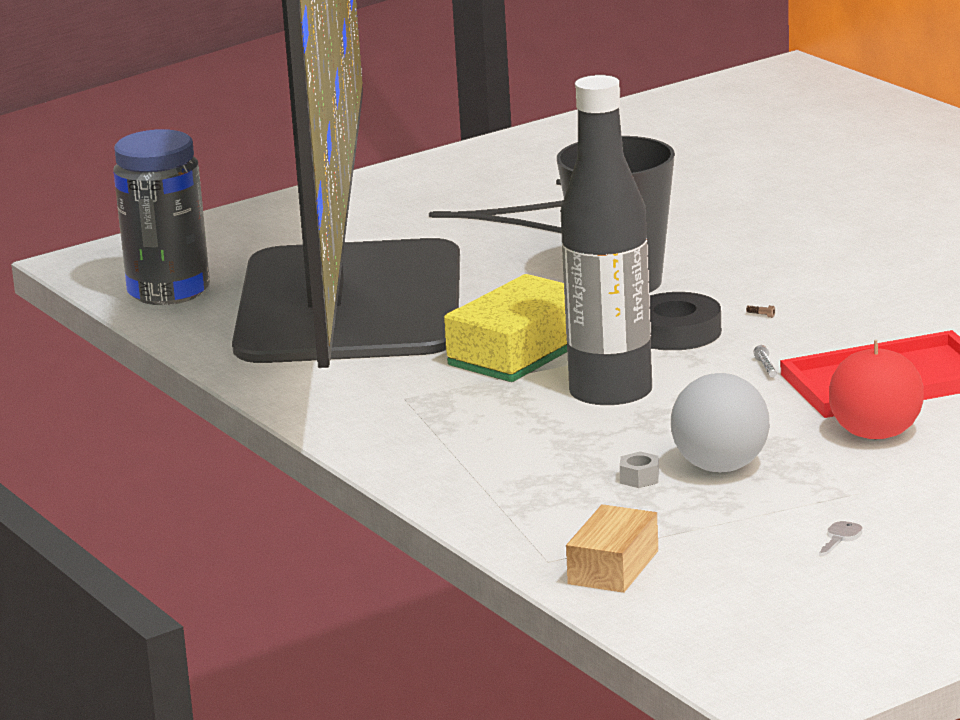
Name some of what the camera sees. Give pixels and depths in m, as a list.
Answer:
- bolt (763, 357): 2.230 m
- sponge (509, 329): 2.220 m

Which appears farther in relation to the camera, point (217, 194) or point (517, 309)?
point (217, 194)

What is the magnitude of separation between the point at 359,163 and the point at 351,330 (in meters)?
2.443

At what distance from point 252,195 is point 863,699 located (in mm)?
2939

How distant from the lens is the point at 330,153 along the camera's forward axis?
2198mm

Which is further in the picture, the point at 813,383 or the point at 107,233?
the point at 107,233

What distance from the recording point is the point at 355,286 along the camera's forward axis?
7.865 feet

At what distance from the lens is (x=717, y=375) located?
2.059 meters

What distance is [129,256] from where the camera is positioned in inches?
94.52

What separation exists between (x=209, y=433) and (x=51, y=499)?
9.59 inches

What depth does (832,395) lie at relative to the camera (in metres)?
2.098

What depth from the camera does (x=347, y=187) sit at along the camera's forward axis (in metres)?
2.361

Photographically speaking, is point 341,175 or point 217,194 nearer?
point 341,175

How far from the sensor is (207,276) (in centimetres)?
242.4

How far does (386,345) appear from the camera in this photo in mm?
2287

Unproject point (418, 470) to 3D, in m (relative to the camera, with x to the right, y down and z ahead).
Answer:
(-0.042, 0.076, 2.107)

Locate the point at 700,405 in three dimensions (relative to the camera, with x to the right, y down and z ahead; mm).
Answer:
(146, 30, 2042)

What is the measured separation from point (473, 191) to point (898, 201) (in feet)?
1.175
